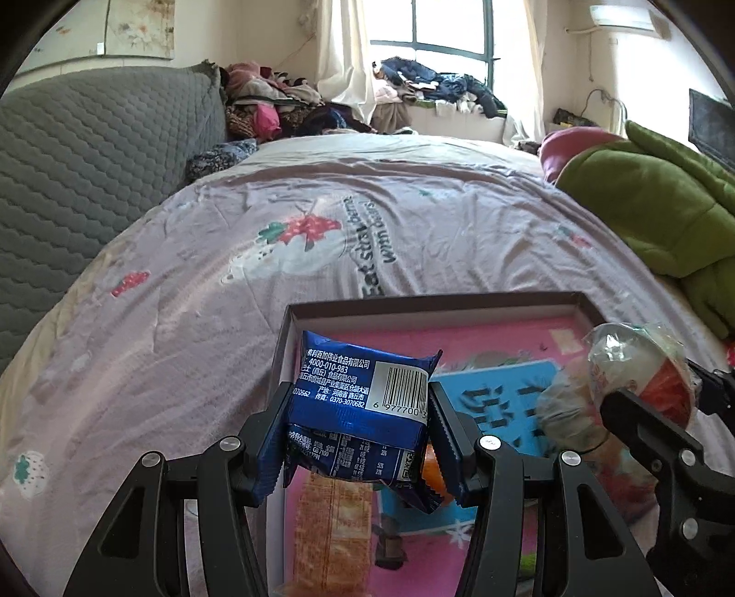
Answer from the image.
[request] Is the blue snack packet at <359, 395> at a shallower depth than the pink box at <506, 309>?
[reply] Yes
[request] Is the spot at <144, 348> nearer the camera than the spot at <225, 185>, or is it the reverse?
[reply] The spot at <144, 348>
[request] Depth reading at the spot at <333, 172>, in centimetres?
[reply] 58.2 centimetres
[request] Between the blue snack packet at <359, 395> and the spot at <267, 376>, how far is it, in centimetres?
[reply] 13.3 centimetres
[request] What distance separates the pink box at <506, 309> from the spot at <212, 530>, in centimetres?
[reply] 26.8 centimetres
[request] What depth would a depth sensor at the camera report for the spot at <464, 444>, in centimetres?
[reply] 7.7 centimetres
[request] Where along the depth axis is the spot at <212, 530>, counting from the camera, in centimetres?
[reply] 4.2 centimetres
